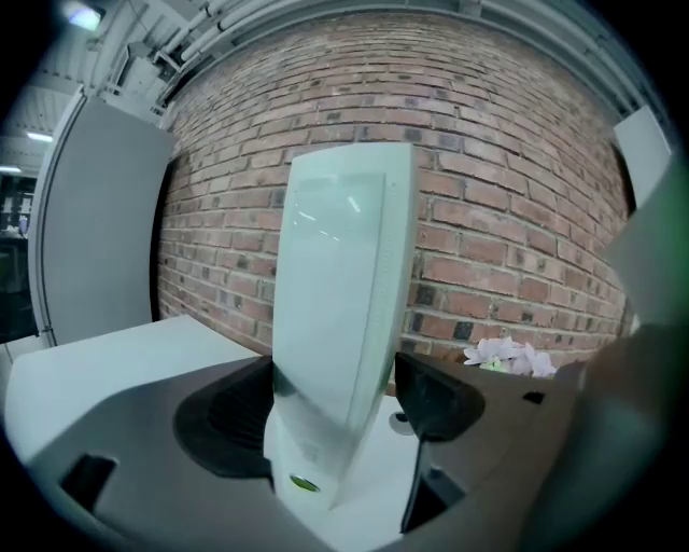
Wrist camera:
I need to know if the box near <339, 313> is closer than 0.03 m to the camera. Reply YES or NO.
NO
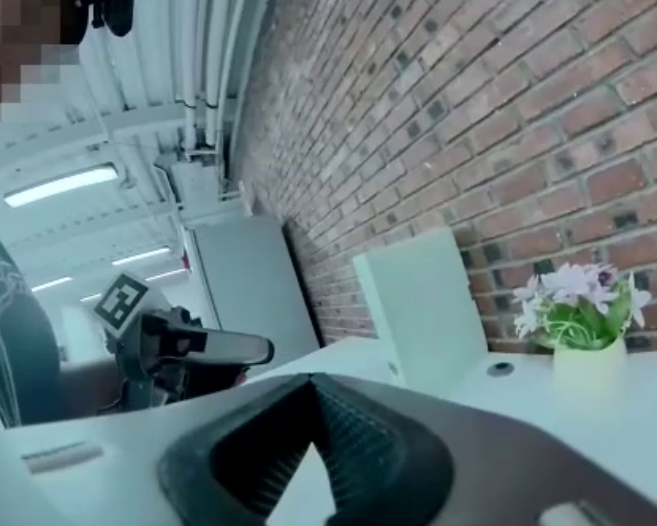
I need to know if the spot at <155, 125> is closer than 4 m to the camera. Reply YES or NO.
YES
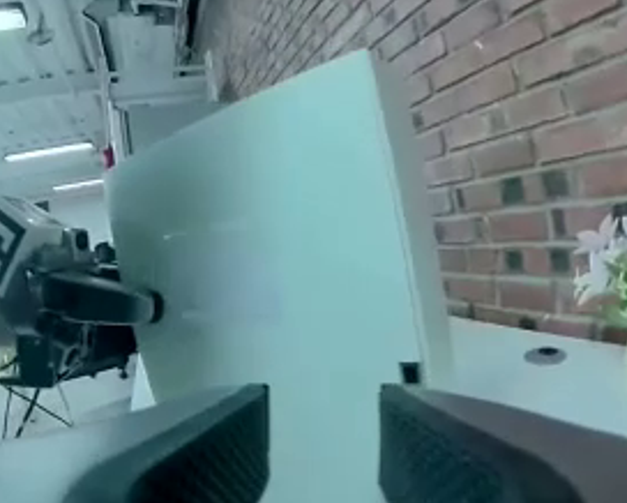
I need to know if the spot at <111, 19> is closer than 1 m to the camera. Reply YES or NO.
NO
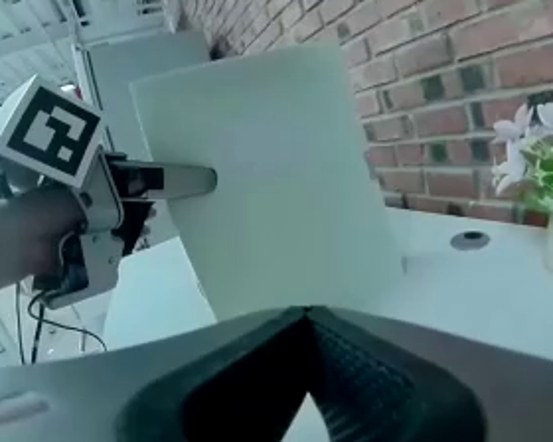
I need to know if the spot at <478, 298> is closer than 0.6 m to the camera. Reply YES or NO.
YES
